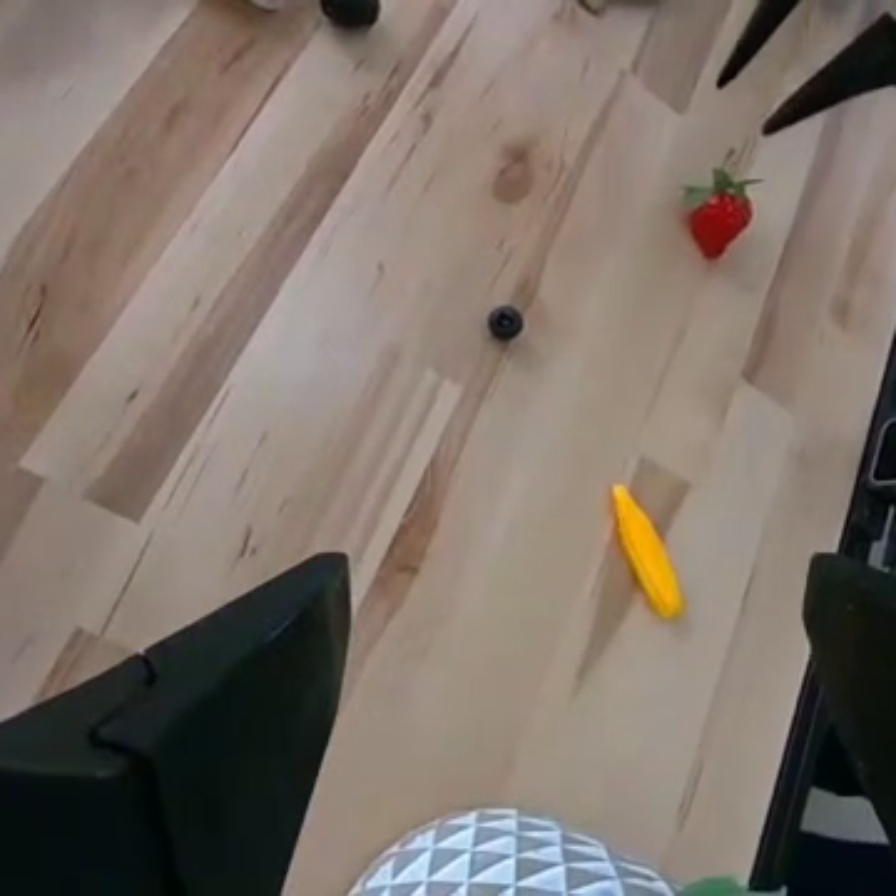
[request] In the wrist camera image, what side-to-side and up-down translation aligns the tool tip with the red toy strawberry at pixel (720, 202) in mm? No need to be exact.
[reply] Approximately 93 mm to the right and 35 mm up.
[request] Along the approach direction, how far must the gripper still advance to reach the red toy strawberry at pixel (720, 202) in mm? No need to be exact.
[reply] Around 350 mm to go.
